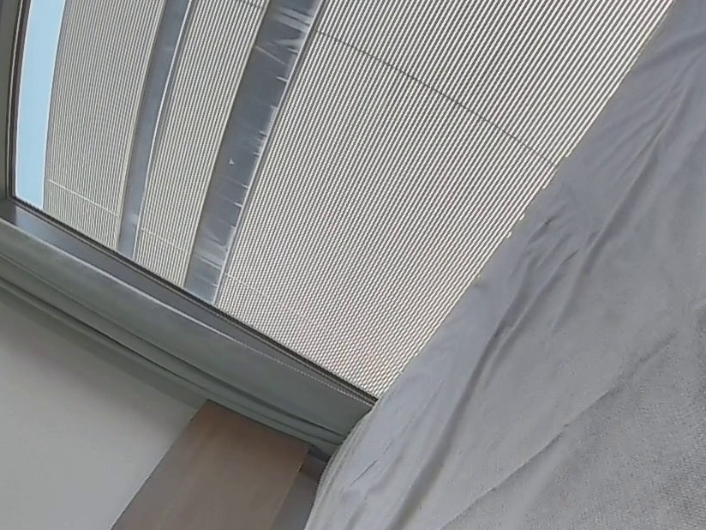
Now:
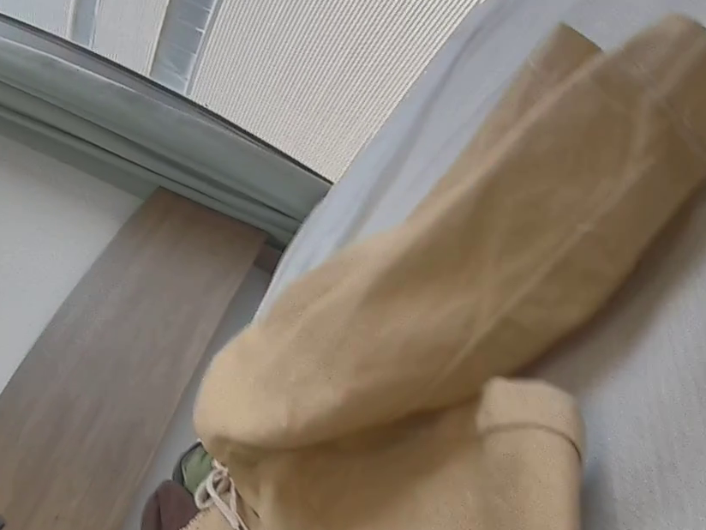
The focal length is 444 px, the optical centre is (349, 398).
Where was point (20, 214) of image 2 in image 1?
[79, 421]
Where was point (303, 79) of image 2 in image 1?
[339, 309]
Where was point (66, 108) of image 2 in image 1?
[123, 326]
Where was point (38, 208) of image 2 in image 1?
[95, 415]
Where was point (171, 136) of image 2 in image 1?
[220, 360]
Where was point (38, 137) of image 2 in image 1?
[96, 345]
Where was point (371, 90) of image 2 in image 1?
[401, 318]
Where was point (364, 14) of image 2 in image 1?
[391, 252]
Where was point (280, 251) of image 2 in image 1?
[322, 460]
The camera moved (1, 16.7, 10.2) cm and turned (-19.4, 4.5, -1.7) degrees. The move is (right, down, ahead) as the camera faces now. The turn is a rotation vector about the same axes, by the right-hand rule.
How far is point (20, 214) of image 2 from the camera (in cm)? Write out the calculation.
In image 1: (79, 421)
Lens distortion: too large to triangulate
Estimated depth: about 108.5 cm
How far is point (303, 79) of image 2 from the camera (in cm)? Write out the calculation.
In image 1: (339, 309)
Lens distortion: too large to triangulate
Estimated depth: about 101.6 cm
